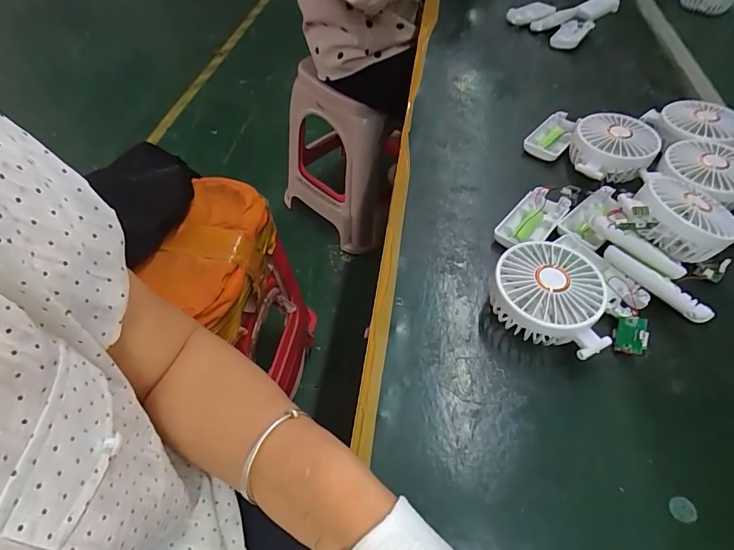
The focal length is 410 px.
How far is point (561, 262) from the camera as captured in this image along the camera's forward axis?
1.182ft

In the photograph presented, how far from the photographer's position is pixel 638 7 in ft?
2.538

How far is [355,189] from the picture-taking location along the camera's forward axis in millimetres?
1181

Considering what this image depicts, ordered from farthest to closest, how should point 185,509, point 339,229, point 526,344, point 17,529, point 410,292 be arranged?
point 339,229 > point 410,292 > point 526,344 > point 185,509 > point 17,529

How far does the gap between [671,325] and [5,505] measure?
1.503ft

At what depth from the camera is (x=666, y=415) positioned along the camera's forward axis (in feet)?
1.038

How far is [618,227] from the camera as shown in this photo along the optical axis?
1.206ft

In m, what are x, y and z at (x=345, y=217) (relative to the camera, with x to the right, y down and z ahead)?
(-0.063, -0.169, 1.202)

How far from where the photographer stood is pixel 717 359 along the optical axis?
0.343 meters

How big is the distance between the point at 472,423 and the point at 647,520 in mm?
124

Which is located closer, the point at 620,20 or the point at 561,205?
the point at 561,205

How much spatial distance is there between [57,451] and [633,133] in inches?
22.56

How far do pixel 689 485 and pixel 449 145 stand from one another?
1.349 ft

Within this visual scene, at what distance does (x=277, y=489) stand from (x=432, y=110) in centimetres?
49.0

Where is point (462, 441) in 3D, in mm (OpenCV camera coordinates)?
(71, 124, 307)

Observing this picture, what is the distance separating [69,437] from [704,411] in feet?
1.384

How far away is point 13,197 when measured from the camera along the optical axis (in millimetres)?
197

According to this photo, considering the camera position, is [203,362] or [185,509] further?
[203,362]

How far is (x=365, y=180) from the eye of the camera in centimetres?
115.4

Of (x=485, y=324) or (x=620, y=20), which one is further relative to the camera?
(x=620, y=20)

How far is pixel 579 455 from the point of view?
0.985 ft

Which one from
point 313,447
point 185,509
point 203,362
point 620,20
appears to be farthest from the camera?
point 620,20

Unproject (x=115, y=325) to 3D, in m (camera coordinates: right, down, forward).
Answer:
(-0.148, 0.030, 0.243)
